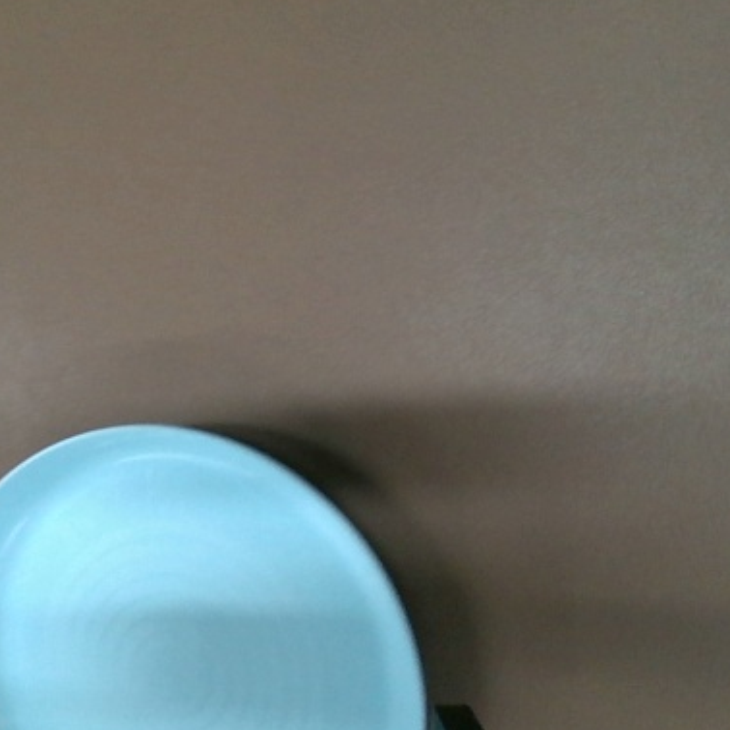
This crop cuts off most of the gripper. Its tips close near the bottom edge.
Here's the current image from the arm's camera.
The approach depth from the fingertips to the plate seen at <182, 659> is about 0.109 m.
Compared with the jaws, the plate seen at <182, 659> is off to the left.
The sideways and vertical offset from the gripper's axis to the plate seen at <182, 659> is 0.017 m left and 0.031 m down.
